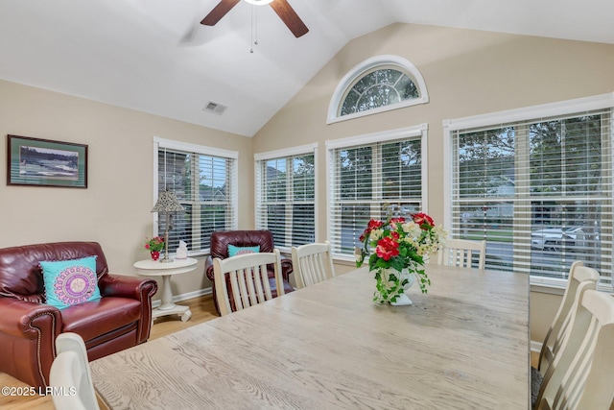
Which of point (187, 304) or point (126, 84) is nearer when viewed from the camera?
point (126, 84)

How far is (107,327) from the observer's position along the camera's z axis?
253cm

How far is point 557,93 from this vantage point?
109 inches

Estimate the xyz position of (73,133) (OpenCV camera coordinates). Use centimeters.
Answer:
(-256, -78, 335)

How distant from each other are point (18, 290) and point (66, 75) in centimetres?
212

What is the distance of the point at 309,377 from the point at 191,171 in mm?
4120

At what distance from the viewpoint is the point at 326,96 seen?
4.36m

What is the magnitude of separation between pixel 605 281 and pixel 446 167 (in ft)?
5.44

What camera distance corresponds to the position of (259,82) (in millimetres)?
4254

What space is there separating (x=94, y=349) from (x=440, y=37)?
452 centimetres

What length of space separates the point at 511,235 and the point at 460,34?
2199 millimetres

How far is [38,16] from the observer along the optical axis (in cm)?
260

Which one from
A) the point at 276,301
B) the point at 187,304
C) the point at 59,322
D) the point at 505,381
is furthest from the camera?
the point at 187,304

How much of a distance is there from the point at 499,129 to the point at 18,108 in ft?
15.7

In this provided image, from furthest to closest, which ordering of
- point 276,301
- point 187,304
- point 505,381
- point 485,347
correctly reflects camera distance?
1. point 187,304
2. point 276,301
3. point 485,347
4. point 505,381

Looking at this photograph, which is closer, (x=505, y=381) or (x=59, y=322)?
(x=505, y=381)

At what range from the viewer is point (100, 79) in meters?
3.31

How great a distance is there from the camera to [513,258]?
3035 mm

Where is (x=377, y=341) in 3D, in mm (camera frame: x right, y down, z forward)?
(264, 511, 1146)

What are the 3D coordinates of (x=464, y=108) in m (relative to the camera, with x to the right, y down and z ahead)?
(1.67, -1.02, 3.24)

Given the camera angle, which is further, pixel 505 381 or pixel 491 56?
pixel 491 56

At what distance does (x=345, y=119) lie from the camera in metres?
4.14

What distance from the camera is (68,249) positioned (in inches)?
120
